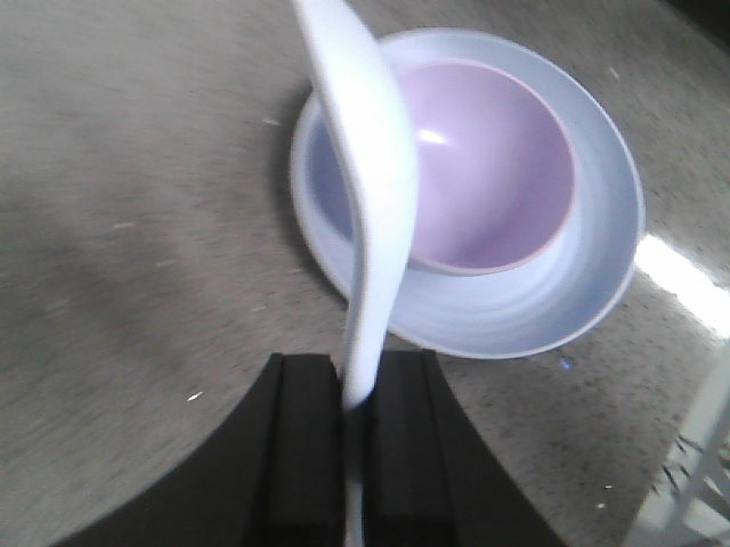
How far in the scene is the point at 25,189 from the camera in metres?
0.327

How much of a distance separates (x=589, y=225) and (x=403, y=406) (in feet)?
1.007

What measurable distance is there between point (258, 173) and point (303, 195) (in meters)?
0.041

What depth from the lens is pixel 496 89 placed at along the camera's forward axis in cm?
34.1

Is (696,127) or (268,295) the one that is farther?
(696,127)

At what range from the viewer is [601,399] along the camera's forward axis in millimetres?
339

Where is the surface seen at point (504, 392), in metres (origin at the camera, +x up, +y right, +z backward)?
(-0.083, 0.089, -0.331)

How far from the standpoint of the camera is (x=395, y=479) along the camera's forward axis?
0.260 feet

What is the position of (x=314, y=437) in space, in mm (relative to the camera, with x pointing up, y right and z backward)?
(-29, -6, -89)

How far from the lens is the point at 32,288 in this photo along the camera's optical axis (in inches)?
12.12

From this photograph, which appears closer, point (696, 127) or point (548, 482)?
point (548, 482)

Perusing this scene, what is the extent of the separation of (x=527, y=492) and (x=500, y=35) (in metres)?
0.327

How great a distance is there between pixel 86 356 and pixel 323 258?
0.444ft

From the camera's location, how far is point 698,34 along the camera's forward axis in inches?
18.85

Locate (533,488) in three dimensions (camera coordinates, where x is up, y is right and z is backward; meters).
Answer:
(-0.131, 0.100, -0.314)

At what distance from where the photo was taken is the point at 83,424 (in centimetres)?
28.9

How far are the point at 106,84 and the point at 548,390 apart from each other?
330 millimetres

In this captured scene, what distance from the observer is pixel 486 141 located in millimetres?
362

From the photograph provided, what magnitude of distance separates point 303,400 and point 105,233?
265mm

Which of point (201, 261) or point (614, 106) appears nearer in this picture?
point (201, 261)

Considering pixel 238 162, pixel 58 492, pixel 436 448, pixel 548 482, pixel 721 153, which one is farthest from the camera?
pixel 721 153

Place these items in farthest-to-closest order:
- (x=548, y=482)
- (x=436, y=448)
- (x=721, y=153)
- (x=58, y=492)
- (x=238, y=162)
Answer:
1. (x=721, y=153)
2. (x=238, y=162)
3. (x=548, y=482)
4. (x=58, y=492)
5. (x=436, y=448)

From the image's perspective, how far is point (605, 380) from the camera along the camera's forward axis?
343mm
